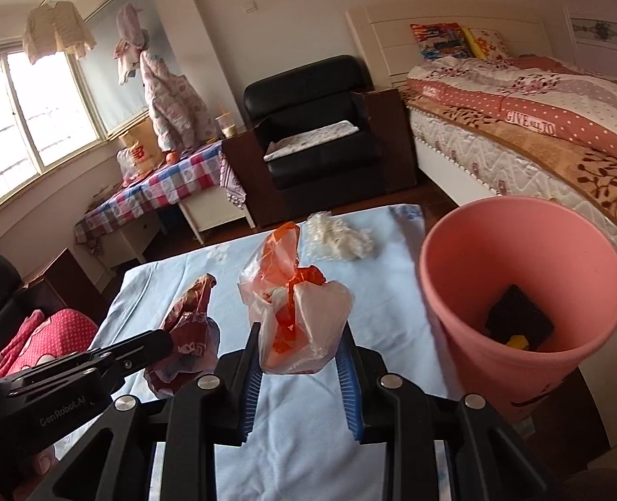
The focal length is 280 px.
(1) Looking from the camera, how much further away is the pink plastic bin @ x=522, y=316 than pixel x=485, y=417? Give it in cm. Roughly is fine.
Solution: Roughly 25 centimeters farther from the camera.
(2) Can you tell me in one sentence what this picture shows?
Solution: A gripper holds a crumpled orange-and-white plastic bag over a surface covered with light blue cloth, with a pink bin, a bed and a black armchair around it.
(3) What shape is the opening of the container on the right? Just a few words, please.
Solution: Round, like a circle
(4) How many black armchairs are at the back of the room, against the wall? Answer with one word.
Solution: One
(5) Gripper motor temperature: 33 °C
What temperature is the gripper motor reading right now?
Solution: The gripper motor is at 33 °C.
